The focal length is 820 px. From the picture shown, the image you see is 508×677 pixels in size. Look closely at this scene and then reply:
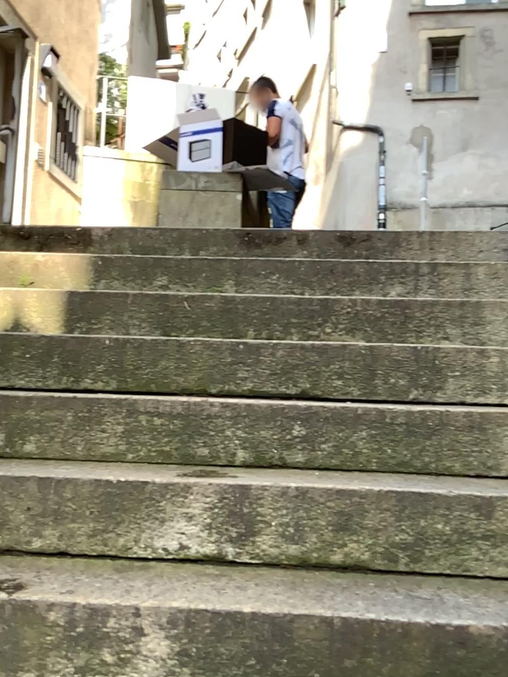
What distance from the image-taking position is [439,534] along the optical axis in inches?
64.5

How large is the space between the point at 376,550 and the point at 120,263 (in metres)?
1.76

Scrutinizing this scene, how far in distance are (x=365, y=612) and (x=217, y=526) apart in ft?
1.43

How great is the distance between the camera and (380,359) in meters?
2.37

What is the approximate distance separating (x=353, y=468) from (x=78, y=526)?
0.64m

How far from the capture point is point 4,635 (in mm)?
1422

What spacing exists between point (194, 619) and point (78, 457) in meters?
0.72

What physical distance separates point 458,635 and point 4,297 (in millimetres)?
1980

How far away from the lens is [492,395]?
7.13ft

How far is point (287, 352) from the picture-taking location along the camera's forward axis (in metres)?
2.43

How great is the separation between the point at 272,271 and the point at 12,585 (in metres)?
1.68

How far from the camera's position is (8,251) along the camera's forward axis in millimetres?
3237

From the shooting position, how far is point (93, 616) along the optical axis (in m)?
1.40

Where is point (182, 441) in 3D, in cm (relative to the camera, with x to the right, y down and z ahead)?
(-17, 25, 203)

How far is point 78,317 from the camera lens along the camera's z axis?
8.68ft

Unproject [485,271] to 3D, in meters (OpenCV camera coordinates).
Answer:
(0.81, -0.24, 2.84)

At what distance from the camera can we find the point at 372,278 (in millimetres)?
2857

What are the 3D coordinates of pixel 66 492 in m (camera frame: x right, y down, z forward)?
(-0.40, 0.33, 1.77)
